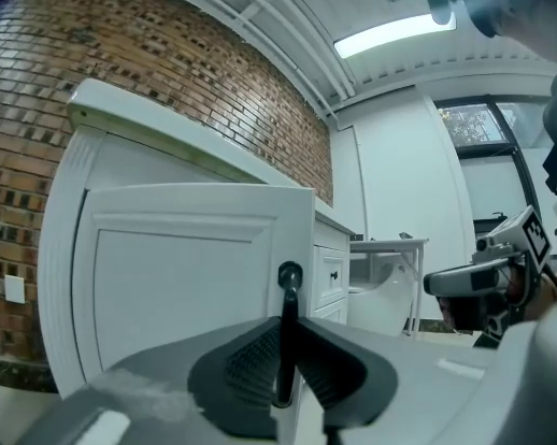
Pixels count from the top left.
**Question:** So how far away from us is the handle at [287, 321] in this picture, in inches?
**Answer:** Approximately 3.8 in.

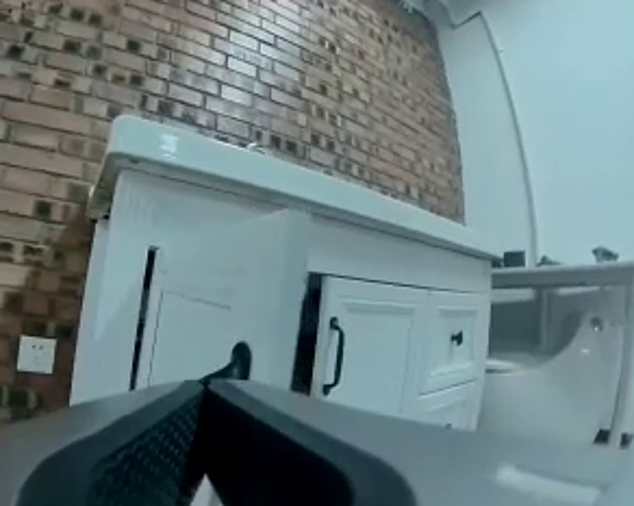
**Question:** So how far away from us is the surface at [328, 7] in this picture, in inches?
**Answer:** Approximately 50.0 in.

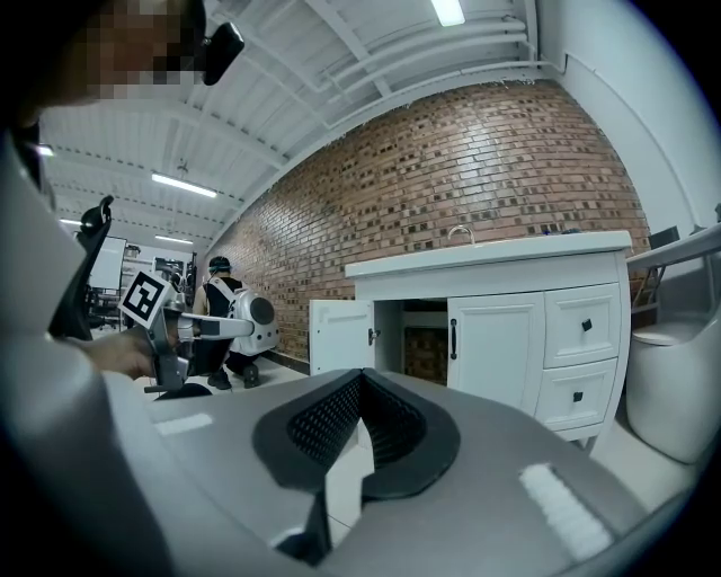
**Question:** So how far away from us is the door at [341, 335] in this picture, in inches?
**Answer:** Approximately 19.1 in.

